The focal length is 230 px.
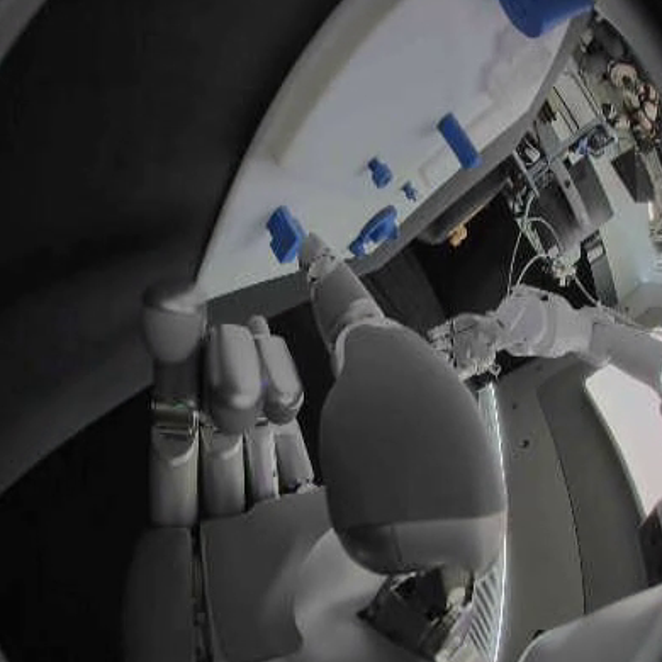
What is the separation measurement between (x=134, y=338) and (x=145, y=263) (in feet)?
0.24

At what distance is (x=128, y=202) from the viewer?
6.8 cm

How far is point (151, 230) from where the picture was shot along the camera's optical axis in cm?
8.9

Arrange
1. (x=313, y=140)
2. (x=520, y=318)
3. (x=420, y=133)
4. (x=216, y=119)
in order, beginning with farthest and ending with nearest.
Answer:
(x=520, y=318) > (x=420, y=133) > (x=313, y=140) > (x=216, y=119)

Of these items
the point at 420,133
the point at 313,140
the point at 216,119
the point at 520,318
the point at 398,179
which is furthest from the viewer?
the point at 520,318

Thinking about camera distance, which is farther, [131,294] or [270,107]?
[131,294]

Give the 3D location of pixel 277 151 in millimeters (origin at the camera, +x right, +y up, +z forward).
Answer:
(-23, 66, 92)

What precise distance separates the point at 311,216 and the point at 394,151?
75mm

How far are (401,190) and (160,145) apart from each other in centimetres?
25.3

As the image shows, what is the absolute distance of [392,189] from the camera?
9.01 inches

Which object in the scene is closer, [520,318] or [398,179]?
[398,179]

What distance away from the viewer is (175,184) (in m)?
0.08

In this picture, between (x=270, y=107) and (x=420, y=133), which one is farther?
(x=420, y=133)

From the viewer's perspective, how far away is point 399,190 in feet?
0.82

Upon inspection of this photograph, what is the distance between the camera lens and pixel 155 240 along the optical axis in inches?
3.75

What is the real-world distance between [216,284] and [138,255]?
0.07 meters

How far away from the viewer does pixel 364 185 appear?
17.8 cm

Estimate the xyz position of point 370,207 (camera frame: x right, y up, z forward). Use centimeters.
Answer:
(4.4, 10.8, 23.8)

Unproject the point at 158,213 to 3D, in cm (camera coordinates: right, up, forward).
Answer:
(-8.0, 4.7, 8.5)

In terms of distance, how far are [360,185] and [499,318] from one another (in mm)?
347

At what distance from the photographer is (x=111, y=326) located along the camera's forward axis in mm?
109

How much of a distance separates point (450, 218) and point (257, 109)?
1.62 metres

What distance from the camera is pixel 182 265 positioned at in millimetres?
126
